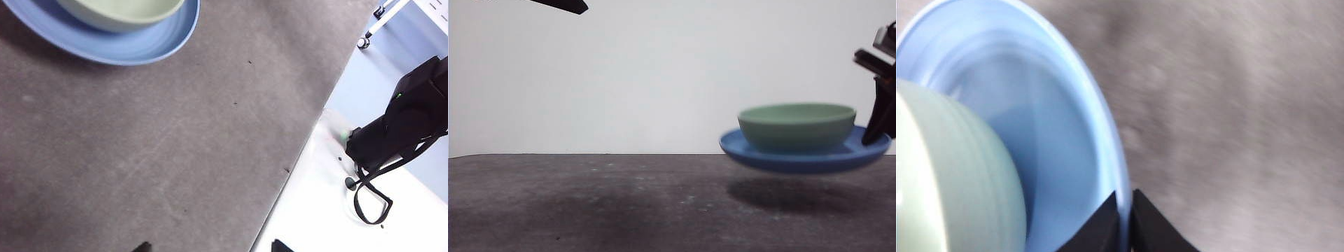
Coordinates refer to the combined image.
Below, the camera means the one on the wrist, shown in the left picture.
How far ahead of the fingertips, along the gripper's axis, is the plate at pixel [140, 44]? 31.6 centimeters
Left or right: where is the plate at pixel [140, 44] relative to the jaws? Left
